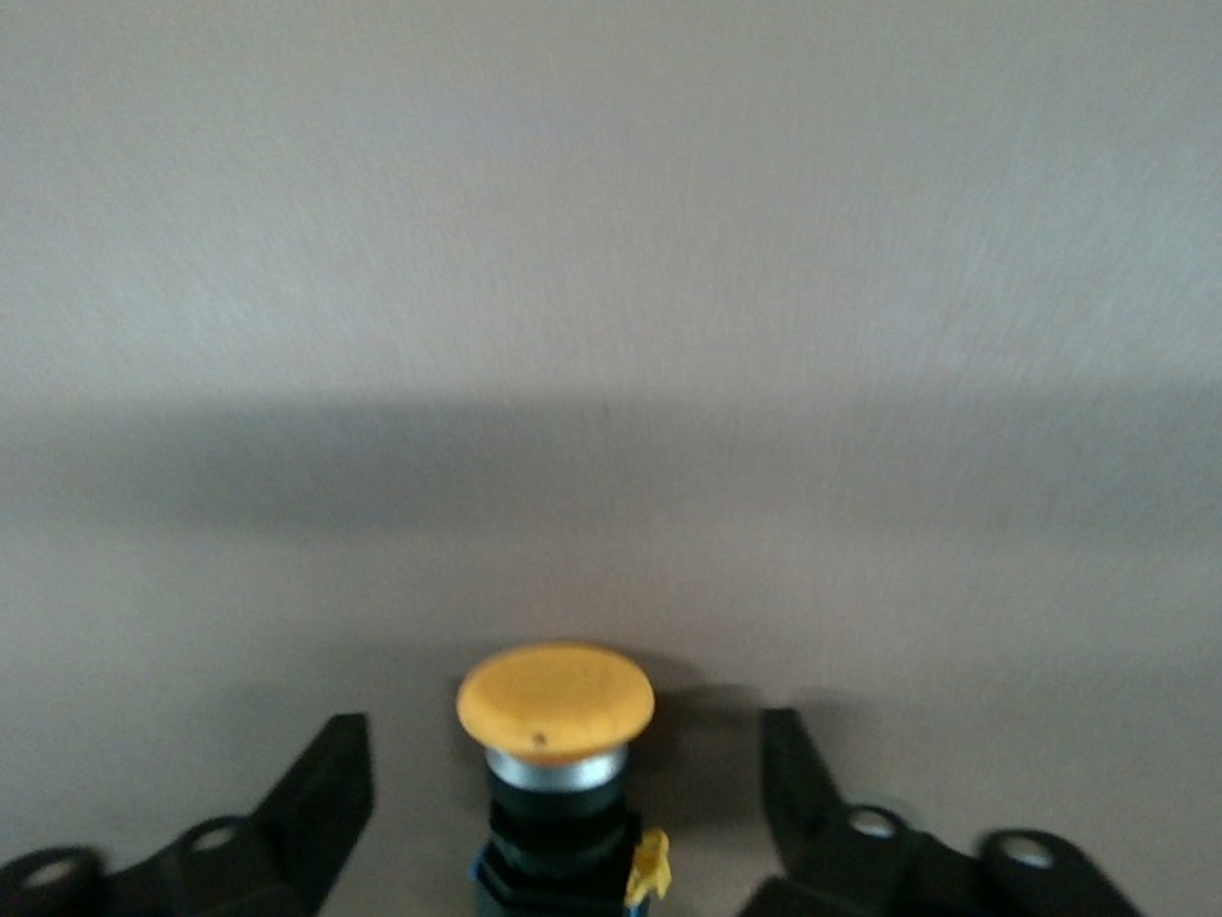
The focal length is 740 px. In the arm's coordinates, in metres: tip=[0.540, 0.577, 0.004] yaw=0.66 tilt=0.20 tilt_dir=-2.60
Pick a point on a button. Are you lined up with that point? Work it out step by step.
Button: at (554, 709)
Spot straight below the gripper: (567, 730)
Gap right in the picture ~ 0.003 m
Gap up in the picture ~ 0.013 m
Picture right, in the arm's axes = (cos(yaw), sin(yaw)) = (cos(0.66), sin(0.66)) = (0.790, 0.613)
Picture up, in the arm's axes = (-sin(yaw), cos(yaw)) = (-0.613, 0.790)
Move = gap right * picture right + gap up * picture up = 0.003 * (0.790, 0.613) + 0.013 * (-0.613, 0.790) = (-0.006, 0.012) m
New position = tip + move = (0.540, 0.577) + (-0.006, 0.012) = (0.534, 0.589) m
Length of the move = sqrt((-0.006)**2 + 0.012**2) = 0.013 m
Lined up (within 0.02 m)? 0.013 < 0.02, so yes
